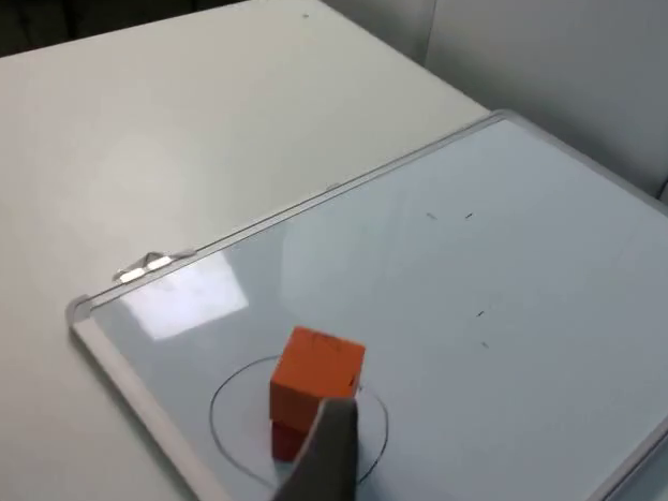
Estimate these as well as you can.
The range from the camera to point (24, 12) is 239 centimeters.
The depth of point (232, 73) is 86 centimeters.
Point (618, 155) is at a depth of 80 centimeters.
